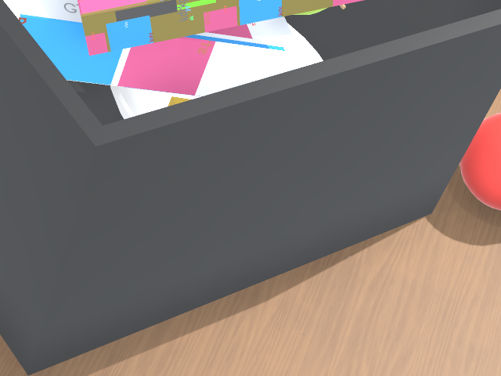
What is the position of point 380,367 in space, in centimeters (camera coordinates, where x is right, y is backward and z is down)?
(7.3, -80.3, 10.2)

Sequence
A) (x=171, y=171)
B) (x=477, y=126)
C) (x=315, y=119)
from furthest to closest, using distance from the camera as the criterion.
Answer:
(x=477, y=126)
(x=315, y=119)
(x=171, y=171)

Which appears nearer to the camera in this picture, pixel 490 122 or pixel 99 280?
pixel 99 280

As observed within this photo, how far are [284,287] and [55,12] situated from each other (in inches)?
8.24

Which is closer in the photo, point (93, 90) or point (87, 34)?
point (87, 34)

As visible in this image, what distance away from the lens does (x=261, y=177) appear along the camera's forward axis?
728 mm

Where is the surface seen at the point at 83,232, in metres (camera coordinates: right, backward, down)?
(-0.078, -0.660, 0.021)

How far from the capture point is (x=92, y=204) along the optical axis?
25.50 inches

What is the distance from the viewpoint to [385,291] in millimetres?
845

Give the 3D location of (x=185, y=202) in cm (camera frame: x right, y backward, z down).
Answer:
(-3.2, -69.9, 0.7)

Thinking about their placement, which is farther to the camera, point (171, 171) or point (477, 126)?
point (477, 126)

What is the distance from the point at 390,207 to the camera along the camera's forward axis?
2.814ft

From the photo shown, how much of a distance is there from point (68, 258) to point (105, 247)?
2.2 centimetres

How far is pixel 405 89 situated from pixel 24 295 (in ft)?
0.746

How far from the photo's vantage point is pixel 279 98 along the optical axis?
680 millimetres

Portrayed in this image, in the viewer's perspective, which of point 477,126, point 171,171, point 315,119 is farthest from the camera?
point 477,126

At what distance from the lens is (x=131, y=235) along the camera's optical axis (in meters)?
0.690

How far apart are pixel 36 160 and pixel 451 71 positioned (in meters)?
0.243

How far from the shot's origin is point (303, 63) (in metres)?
0.878

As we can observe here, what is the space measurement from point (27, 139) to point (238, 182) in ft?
0.376

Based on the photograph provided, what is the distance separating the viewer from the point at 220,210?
28.62 inches

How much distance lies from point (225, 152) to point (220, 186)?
0.028m

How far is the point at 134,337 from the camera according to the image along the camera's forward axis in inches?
30.21
